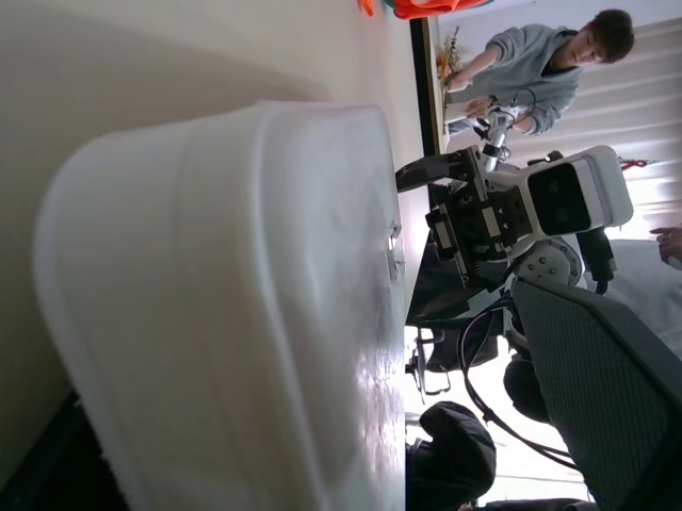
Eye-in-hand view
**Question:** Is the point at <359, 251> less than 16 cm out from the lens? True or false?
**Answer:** true

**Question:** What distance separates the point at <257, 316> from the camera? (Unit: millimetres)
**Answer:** ~54 mm

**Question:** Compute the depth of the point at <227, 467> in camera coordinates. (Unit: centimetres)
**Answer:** ~5.9 cm

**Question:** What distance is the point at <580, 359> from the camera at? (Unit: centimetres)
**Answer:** ~7.6 cm

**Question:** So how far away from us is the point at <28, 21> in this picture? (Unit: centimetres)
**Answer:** ~7.4 cm

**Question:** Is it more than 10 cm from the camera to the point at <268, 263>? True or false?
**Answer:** false

